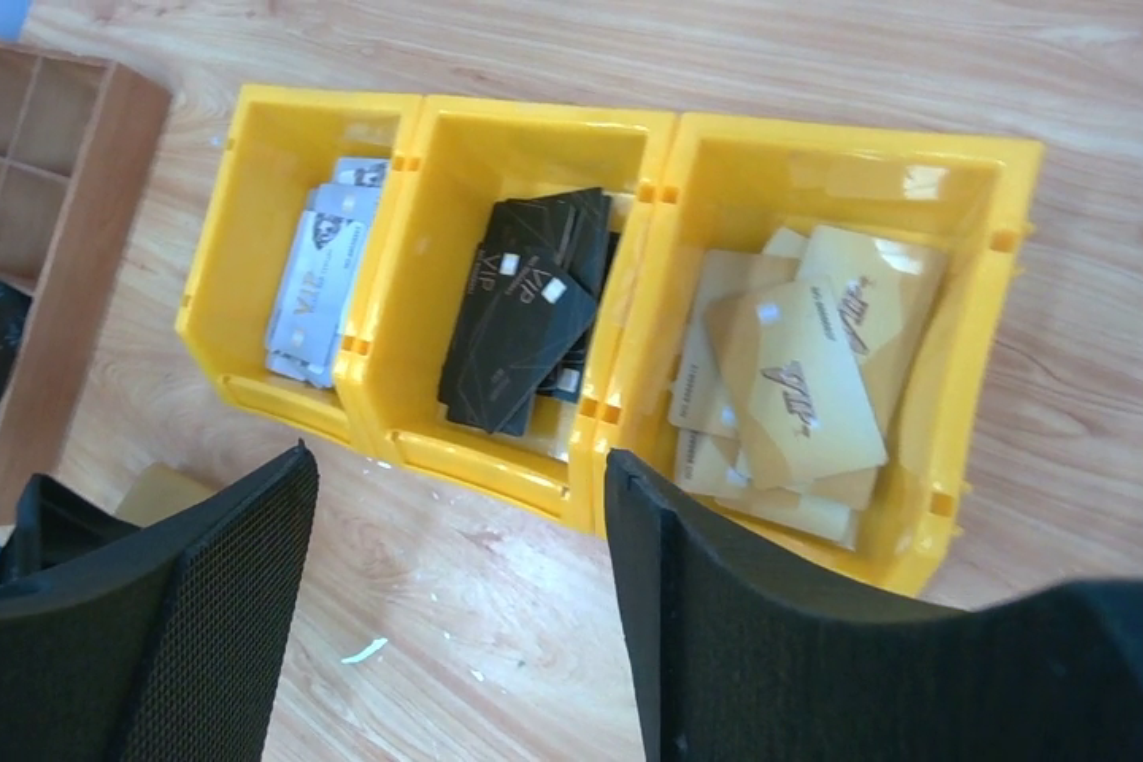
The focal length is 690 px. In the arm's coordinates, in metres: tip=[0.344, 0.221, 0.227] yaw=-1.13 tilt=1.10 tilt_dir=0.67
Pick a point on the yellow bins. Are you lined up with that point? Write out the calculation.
Yellow bins: pixel (538, 115)
Where the gripper would land if it went straight down: (644, 489)
Error right in the picture: about -0.022 m
Error up in the picture: about 0.157 m
Picture right, in the arm's axes = (cos(yaw), sin(yaw)) = (cos(-1.13), sin(-1.13)) = (0.427, -0.904)
Picture up, in the arm's axes = (-sin(yaw), cos(yaw)) = (0.904, 0.427)
Move = error right * picture right + error up * picture up = -0.022 * (0.427, -0.904) + 0.157 * (0.904, 0.427) = (0.133, 0.087) m
New position = tip + move = (0.344, 0.221) + (0.133, 0.087) = (0.477, 0.308) m
Length of the move = sqrt(0.133^2 + 0.087^2) = 0.159 m
Lined up (within 0.02 m)? 0.159 >= 0.02, so no
